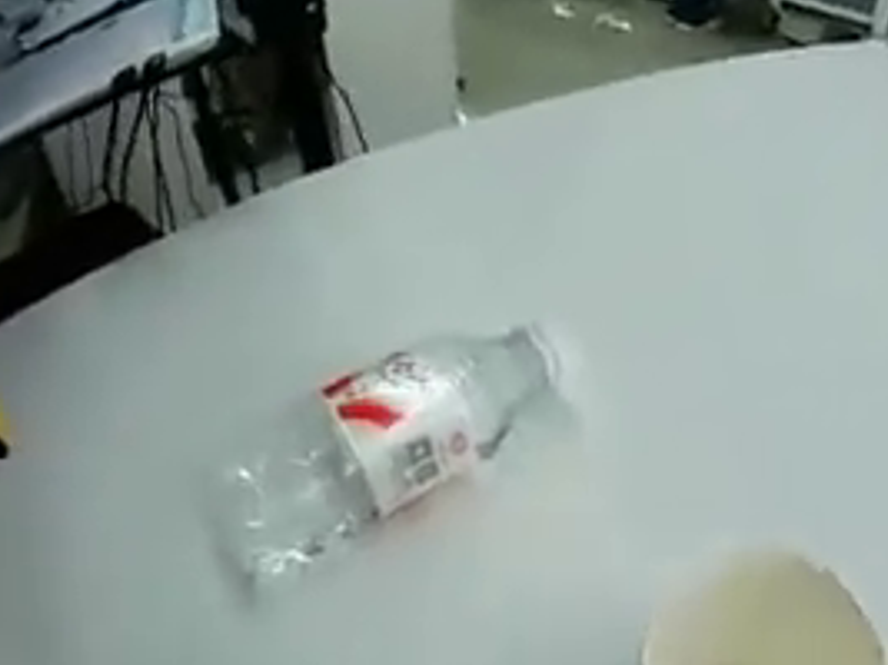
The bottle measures 6 centimeters across.
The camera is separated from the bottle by 27 centimeters.
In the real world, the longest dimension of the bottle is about 16 centimeters.
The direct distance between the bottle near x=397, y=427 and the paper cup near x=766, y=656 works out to 16 centimeters.
